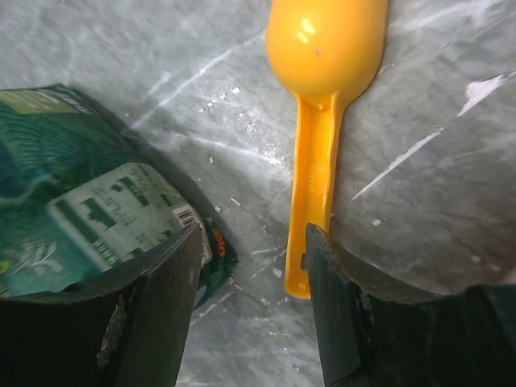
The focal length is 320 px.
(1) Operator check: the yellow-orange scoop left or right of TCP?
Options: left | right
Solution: right
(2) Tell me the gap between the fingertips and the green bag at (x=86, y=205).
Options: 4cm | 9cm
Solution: 9cm
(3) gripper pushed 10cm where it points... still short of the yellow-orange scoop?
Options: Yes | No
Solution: No
